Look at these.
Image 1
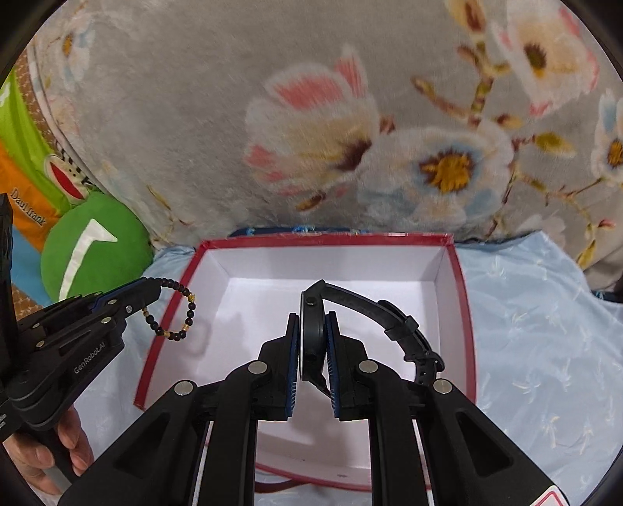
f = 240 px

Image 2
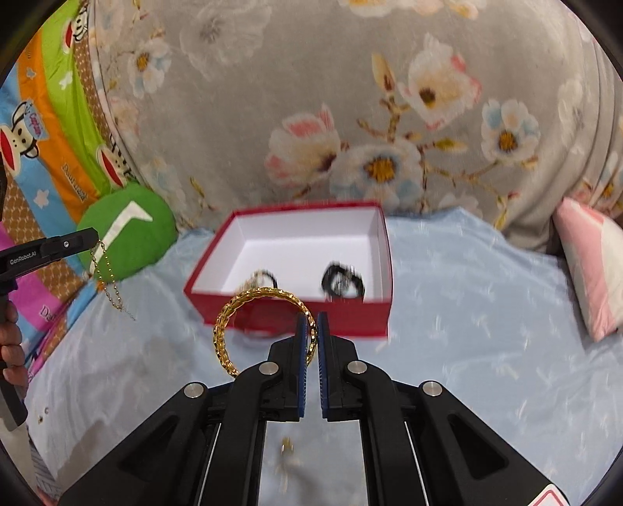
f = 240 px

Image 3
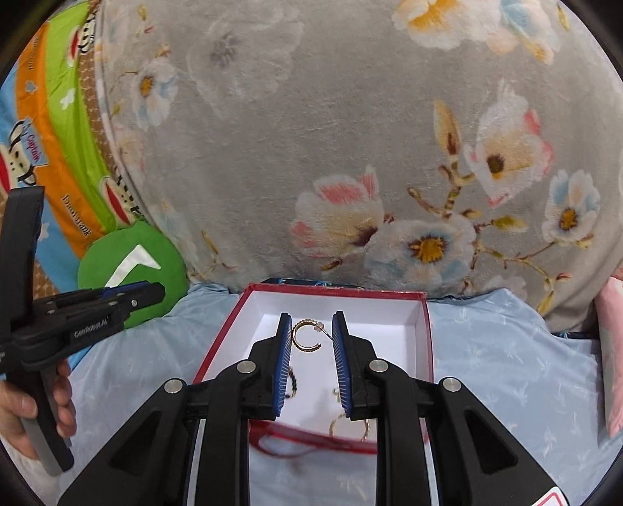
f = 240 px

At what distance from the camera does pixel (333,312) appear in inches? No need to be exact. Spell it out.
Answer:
Eighteen inches.
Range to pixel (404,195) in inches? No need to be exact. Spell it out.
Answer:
Fourteen inches.
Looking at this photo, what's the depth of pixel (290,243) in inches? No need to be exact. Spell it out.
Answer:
Nineteen inches.
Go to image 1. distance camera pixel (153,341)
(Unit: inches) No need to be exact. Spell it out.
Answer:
Nine inches.
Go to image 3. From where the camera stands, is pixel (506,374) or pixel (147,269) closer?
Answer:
Pixel (506,374).
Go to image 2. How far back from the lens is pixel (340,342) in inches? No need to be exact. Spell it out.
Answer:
Four inches.
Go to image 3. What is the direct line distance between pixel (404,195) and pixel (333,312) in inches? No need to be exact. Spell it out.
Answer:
Ten inches.
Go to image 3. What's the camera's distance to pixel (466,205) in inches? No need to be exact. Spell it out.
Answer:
Thirteen inches.
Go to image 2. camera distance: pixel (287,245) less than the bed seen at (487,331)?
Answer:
No.
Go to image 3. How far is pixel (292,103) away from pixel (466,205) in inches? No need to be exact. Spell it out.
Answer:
Twelve inches.
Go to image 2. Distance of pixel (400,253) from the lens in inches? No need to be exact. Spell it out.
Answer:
Nineteen inches.
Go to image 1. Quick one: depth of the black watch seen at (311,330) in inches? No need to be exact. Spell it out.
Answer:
Four inches.
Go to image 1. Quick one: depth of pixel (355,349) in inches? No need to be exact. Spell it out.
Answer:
Four inches.
